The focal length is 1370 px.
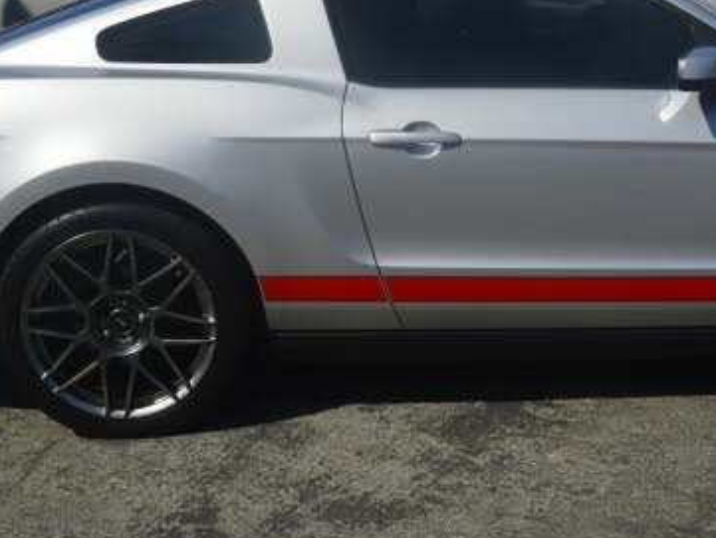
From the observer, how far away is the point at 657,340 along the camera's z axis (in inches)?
166

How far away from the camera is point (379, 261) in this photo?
4.20 metres

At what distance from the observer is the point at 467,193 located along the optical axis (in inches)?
162

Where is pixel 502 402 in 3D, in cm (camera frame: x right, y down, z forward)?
(48, 44, 451)

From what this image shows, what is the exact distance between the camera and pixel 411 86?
418cm

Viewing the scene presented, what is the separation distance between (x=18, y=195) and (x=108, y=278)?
0.36m

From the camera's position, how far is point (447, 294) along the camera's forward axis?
4208 mm

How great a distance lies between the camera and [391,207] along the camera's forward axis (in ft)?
13.6

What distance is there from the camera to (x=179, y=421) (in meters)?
4.35

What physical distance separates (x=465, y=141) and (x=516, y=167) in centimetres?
17

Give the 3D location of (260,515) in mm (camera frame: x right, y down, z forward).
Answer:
(-257, 662, 3797)

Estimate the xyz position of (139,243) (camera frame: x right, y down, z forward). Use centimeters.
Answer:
(-65, -8, 422)

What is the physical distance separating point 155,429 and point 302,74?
46.6 inches

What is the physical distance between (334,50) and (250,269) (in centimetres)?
72

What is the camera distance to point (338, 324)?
428 centimetres

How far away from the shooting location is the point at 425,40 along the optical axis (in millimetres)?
4250

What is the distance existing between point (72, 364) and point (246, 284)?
0.59 meters

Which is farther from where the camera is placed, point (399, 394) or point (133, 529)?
point (399, 394)

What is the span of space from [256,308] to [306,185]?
43cm
